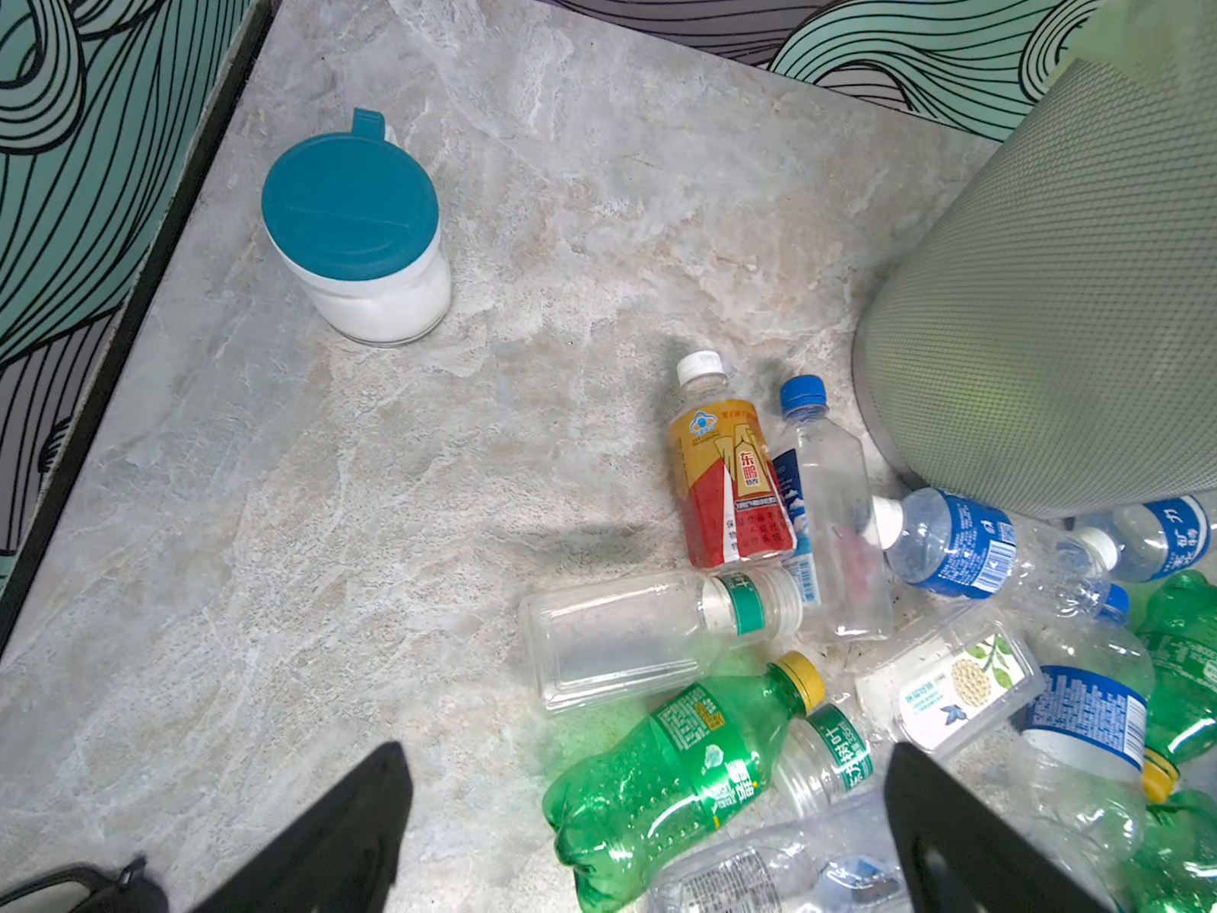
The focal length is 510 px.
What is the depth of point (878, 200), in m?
0.466
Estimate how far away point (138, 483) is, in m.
0.284
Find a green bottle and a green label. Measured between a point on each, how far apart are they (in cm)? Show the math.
Green bottle: pixel (640, 800), depth ~ 24.8 cm
Green label: pixel (843, 739), depth ~ 28.7 cm
Difference in the image plane ~ 11.3 cm
Depth difference = 28.7 - 24.8 = 3.9 cm
Straight-line distance = sqrt(difference in the image plane**2 + depth difference**2) = sqrt(11.3**2 + 3.9**2) = 12.0 cm
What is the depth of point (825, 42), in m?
0.485
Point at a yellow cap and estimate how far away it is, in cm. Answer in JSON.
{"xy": [797, 667], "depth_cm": 29.2}
